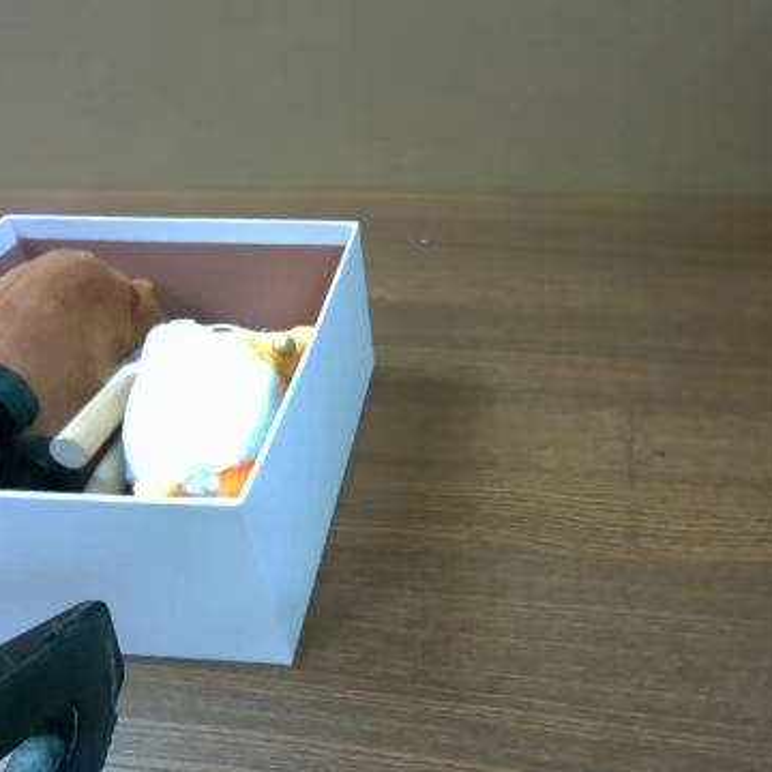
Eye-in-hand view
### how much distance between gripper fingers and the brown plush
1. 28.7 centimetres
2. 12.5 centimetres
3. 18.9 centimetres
1. 28.7 centimetres

